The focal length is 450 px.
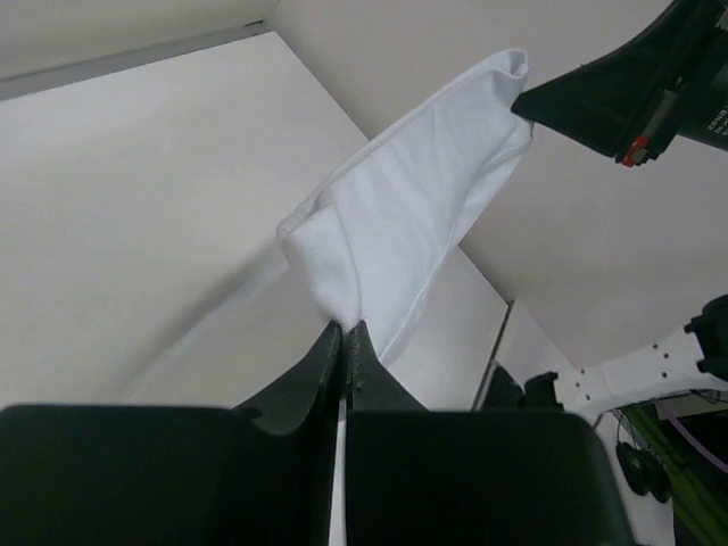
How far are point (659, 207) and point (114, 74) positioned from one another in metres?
0.818

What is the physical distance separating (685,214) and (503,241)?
0.292 meters

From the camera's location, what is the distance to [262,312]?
1.811 feet

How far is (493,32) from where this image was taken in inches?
26.70

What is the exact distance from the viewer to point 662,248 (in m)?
0.747

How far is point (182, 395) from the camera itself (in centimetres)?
45.3

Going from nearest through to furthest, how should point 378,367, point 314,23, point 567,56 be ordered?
point 378,367, point 567,56, point 314,23

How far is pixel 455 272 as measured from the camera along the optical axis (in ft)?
2.783

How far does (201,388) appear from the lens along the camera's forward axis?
46.7cm

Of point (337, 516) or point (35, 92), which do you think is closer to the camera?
point (337, 516)

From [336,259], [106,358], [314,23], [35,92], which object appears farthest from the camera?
[314,23]

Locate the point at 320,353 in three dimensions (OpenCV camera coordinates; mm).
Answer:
(-11, 19, 112)

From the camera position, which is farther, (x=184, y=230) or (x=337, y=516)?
(x=184, y=230)

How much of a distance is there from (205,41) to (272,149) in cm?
19.9

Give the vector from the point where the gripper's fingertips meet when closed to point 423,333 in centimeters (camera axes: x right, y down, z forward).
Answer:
(10.2, 7.4, 57.1)

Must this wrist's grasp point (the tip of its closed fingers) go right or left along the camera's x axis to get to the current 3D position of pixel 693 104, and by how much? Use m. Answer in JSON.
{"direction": "right", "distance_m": 0.202}

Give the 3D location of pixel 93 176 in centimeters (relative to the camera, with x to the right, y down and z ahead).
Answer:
(-29.7, -11.0, 48.6)

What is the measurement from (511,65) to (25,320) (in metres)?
0.457

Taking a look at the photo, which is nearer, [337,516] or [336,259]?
[337,516]

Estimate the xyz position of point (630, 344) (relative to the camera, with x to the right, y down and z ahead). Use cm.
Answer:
(52.5, 13.2, 87.2)

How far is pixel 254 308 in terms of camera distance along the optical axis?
546 millimetres

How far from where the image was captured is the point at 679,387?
501 millimetres

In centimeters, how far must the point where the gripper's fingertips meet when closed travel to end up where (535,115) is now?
25.5

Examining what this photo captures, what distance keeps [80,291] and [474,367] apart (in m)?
0.592

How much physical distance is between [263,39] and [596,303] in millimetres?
781

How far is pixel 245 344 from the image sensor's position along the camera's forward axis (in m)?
0.520

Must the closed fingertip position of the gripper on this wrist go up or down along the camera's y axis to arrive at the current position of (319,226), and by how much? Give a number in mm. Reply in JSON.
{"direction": "up", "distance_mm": 35}
